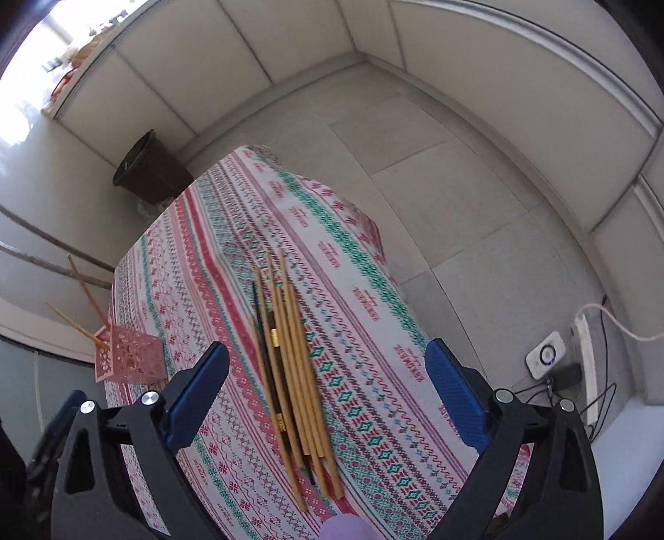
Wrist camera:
Q1. Which has more distance from the camera: the spot at pixel column 384, row 303 or the spot at pixel column 211, row 224? Reply in plain English.
A1. the spot at pixel column 211, row 224

Q2. Tell me the distance between the camera and the spot at pixel column 381, row 260. Reply in plain English.
A2. 279 mm, roughly.

Q3. How much more remote from the camera is the spot at pixel column 117, row 187 than the spot at pixel column 245, row 356? Reply in plain English.
A3. About 516 mm.

Q4. The spot at pixel column 446, row 307 nearer to the lens than the spot at pixel column 113, row 242?
A4. Yes

Q5. How far from the spot at pixel column 211, row 224 is the spot at pixel column 113, row 242? Reply in plain English.
A5. Close to 712 mm.

Q6. Say how far the spot at pixel column 245, row 356 is from the spot at pixel column 384, row 303. Reply in plain English.
A6. It comes to 167 mm.

